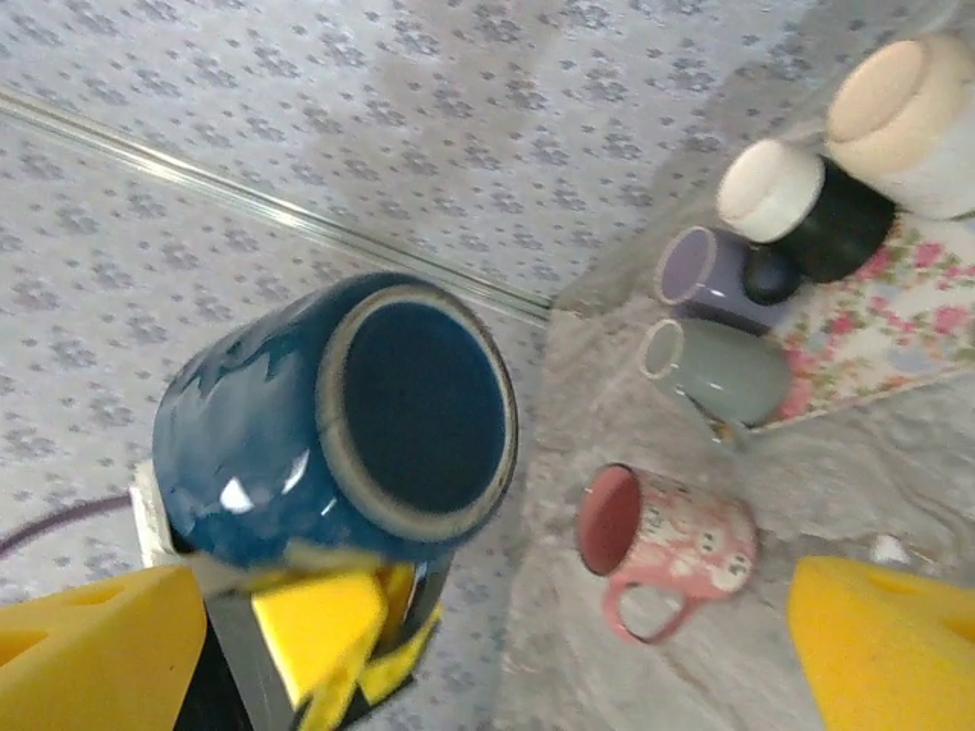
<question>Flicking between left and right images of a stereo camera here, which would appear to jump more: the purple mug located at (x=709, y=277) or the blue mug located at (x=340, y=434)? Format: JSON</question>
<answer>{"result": "the blue mug"}</answer>
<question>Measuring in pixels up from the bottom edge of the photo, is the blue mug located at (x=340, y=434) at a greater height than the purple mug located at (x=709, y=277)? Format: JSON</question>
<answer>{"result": "no"}</answer>
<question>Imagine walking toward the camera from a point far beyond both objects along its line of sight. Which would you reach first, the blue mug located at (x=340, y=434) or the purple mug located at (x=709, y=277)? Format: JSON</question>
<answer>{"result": "the purple mug"}</answer>
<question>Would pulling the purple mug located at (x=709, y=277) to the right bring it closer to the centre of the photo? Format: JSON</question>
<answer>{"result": "no"}</answer>
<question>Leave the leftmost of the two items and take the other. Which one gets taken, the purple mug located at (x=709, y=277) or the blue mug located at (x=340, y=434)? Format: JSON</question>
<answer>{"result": "the purple mug"}</answer>
